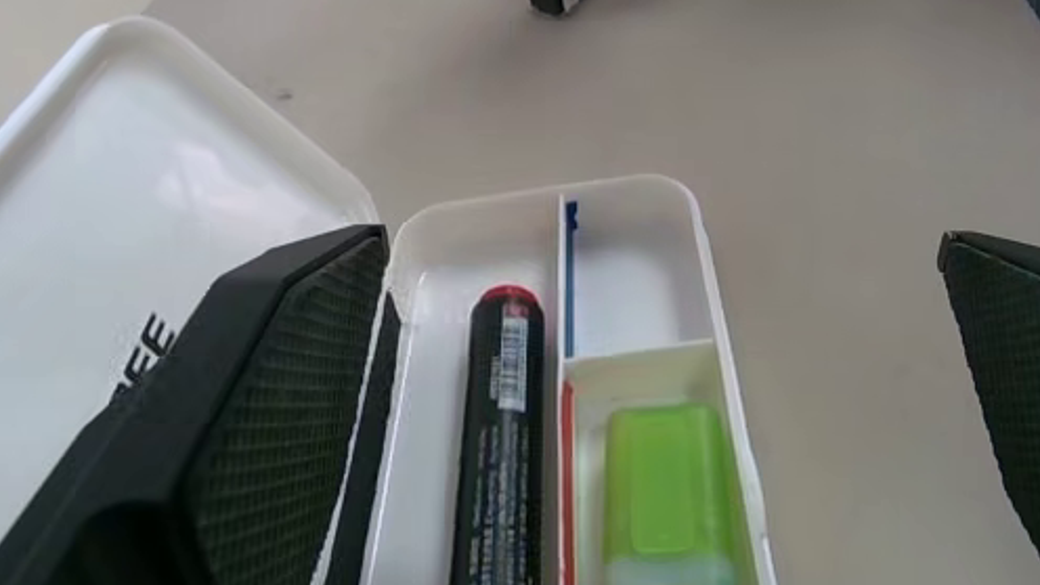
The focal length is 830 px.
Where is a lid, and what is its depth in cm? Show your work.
Position in the image: (665, 508)
Opposite edges: (663, 408), (668, 557)
Apparent size = sqrt((668 - 663)^2 + (557 - 408)^2) = 149 px
True size: about 3.2 cm
Depth = focal length * true size / apparent size = 830 * 3.2 / 149 = 17.8 cm
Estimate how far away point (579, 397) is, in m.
0.204
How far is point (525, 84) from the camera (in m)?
0.324
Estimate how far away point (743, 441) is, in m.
0.183
